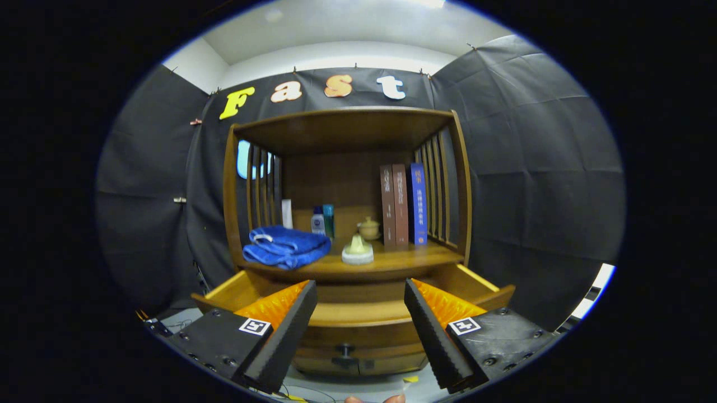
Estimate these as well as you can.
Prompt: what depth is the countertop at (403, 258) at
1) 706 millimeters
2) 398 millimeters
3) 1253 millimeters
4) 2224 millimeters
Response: 2

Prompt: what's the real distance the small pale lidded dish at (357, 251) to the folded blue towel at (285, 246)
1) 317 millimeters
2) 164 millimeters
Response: 2

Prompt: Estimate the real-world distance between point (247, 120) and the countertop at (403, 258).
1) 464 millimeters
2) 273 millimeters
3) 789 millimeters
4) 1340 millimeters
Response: 4

